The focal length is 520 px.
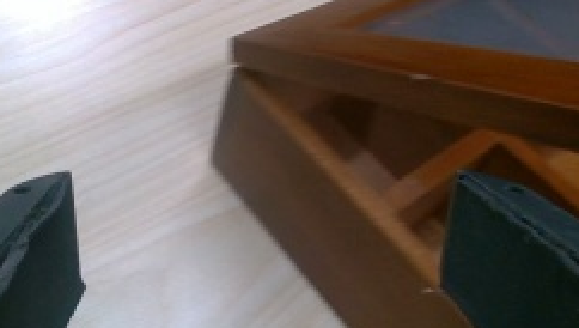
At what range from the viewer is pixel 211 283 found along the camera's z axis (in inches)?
7.20

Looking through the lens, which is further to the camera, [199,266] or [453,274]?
[199,266]

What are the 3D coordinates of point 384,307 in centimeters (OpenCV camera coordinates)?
(2.9, 4.6, 17.1)

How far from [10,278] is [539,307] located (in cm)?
7.3

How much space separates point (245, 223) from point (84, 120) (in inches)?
3.17

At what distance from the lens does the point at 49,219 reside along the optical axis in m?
0.08

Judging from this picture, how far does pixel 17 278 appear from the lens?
0.07 metres

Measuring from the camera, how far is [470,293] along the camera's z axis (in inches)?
3.72

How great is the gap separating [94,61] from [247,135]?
92mm

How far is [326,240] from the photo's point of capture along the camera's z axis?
0.18 meters

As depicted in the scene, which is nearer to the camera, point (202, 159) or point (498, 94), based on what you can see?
point (498, 94)

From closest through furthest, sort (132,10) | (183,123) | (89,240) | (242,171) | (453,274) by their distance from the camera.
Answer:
(453,274) < (89,240) < (242,171) < (183,123) < (132,10)

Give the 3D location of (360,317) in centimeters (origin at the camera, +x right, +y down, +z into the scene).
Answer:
(2.3, 5.2, 18.0)

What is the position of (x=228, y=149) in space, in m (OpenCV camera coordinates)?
(-0.025, -0.006, 0.204)

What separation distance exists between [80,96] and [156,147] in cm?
4.2

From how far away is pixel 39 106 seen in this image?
0.681 feet

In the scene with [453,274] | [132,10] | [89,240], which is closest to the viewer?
[453,274]

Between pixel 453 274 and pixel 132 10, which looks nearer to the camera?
pixel 453 274

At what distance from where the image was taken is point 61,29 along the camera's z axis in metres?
0.24

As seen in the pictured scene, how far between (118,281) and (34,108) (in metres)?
0.09

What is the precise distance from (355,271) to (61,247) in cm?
11.2

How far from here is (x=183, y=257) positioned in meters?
0.19

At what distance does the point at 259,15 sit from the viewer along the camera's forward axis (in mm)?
281
